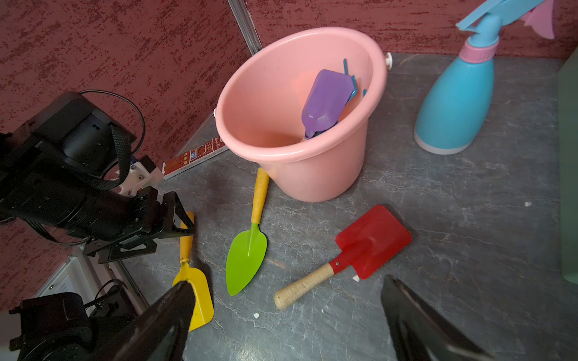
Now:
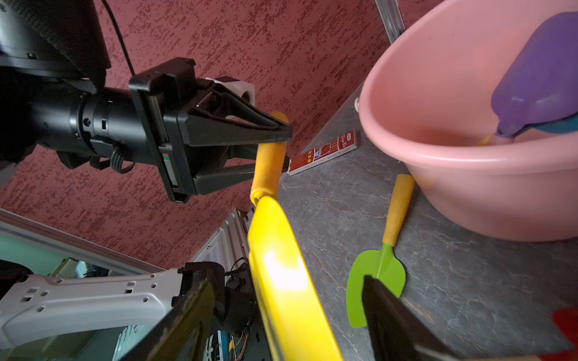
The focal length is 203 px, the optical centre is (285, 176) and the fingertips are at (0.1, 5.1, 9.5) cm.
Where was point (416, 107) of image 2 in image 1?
[262, 119]
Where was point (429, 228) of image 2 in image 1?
[280, 204]
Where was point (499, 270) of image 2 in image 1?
[315, 222]
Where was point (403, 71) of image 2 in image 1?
[249, 92]
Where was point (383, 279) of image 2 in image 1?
[252, 252]
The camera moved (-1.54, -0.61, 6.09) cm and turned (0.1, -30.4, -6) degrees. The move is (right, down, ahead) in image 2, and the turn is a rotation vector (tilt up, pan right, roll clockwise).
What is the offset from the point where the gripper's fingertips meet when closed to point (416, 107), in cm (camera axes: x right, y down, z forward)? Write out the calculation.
In image 1: (262, 119)
Lens distortion: small
Without the rotation = (262, 119) rotated by (-0.1, 30.4, 6) degrees = (382, 118)
Parallax in x = 382 - 416 = -34 px
Pixels from centre = 382 - 285 = 97 px
Depth = (focal length · move right - pixels from centre · move ahead) / parallax = (203 · (-1.54) - 97 · 6.09) / (-34) = (-312.62 - 590.73) / (-34) = -903.35 / (-34) = 26.6 cm
Right of the camera ≈ 17.2 cm
Down from the camera ≈ -8.5 cm
From the fingertips = (right, down, depth) - fingertips = (17.2, -8.5, 26.6) - (0.1, 5.1, 9.5) = (17.1, -13.6, 17.1) cm
Is that point where the fingertips would close? no
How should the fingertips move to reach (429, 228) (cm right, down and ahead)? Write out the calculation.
In image 1: (280, 204)
Lens distortion: small
Without the rotation = (280, 204) rotated by (-0.1, 30.4, 6) degrees = (394, 214)
Parallax in x = 394 - 429 = -35 px
Pixels from centre = 394 - 285 = 109 px
Depth = (focal length · move right - pixels from centre · move ahead) / parallax = (203 · (-1.54) - 109 · 6.09) / (-35) = (-312.62 - 663.81) / (-35) = -976.43 / (-35) = 27.9 cm
Right of the camera ≈ 19.9 cm
Down from the camera ≈ 6.7 cm
From the fingertips = (right, down, depth) - fingertips = (19.9, 6.7, 27.9) - (0.1, 5.1, 9.5) = (19.8, 1.6, 18.4) cm
Is that point where the fingertips would close? no
